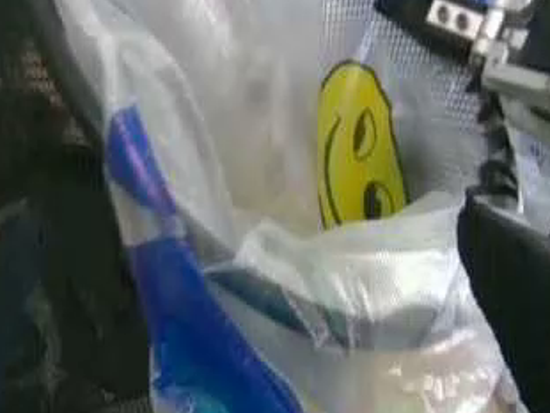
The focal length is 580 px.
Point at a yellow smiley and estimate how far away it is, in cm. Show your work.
Location: (359, 167)
Edge pixels: (318, 148), (393, 135)
Size in the image = sqrt((393 - 318)^2 + (148 - 135)^2) = 76 px
Real size ≈ 4.1 cm
Depth = focal length * real size / size in the image = 580 * 4.1 / 76 = 31.3 cm
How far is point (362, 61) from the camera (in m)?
0.313
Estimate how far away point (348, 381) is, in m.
0.176
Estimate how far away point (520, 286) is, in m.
0.107
